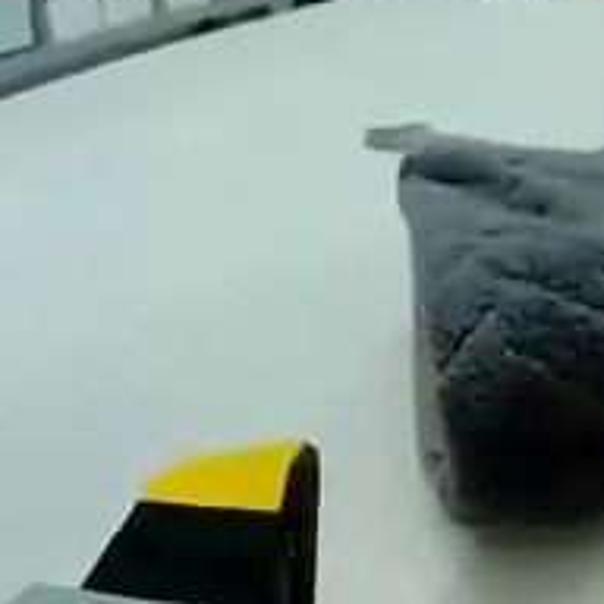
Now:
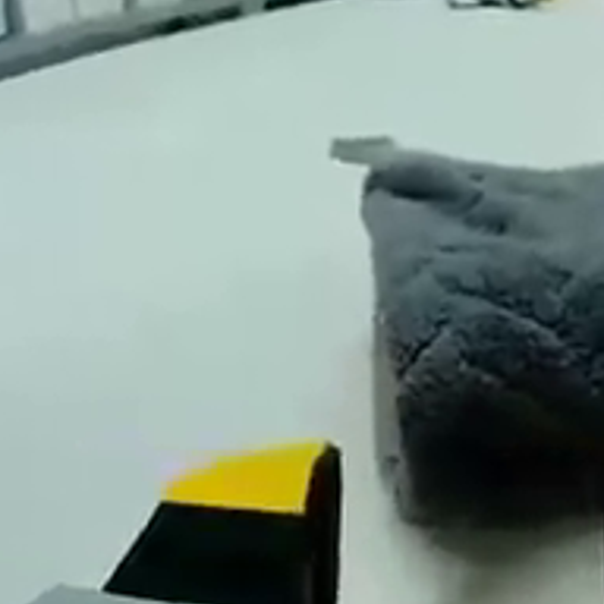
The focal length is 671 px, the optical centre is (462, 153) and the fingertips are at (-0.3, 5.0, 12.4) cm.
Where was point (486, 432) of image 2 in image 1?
[535, 423]
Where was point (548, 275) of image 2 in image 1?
[596, 255]
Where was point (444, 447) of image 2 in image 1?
[491, 440]
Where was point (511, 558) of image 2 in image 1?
[557, 554]
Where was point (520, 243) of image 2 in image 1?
[563, 227]
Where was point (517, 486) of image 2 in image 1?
[567, 478]
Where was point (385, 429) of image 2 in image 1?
[427, 423]
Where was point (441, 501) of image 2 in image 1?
[490, 498]
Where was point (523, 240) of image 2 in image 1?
[565, 224]
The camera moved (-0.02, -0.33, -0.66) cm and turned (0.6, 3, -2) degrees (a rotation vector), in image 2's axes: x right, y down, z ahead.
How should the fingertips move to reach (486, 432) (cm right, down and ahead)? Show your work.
Match in image 1: (535, 423)
Lens distortion: too large to triangulate
Depth by eye ≈ 14.9 cm
Right of the camera ≈ 0.6 cm
Down from the camera ≈ 6.6 cm
From the fingertips = (right, down, depth) − fingertips = (0.6, 6.6, 14.9) − (-0.3, 5.0, 12.4) = (0.9, 1.6, 2.5) cm
Is that point where the fingertips would close? no
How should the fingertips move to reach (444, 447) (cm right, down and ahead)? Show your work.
Match in image 1: (491, 440)
Lens distortion: too large to triangulate
Depth by eye ≈ 15.2 cm
Right of the camera ≈ -0.4 cm
Down from the camera ≈ 7.1 cm
From the fingertips = (right, down, depth) − fingertips = (-0.4, 7.1, 15.2) − (-0.3, 5.0, 12.4) = (-0.1, 2.1, 2.8) cm
Is that point where the fingertips would close? no
